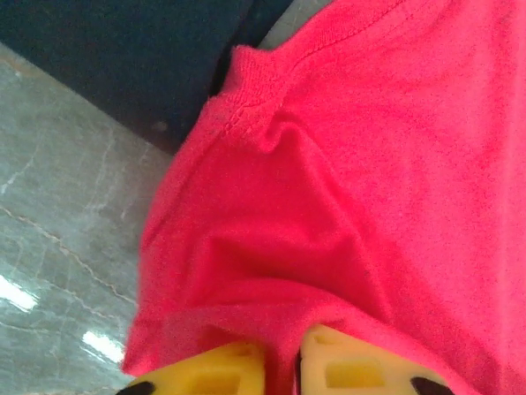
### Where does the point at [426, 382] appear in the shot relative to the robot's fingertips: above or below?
below

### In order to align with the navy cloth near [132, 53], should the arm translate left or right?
left

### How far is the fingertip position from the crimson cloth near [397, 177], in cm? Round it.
approx. 10 cm

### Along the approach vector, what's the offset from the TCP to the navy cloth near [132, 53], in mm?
approx. 41 mm

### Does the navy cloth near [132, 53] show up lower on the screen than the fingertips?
no

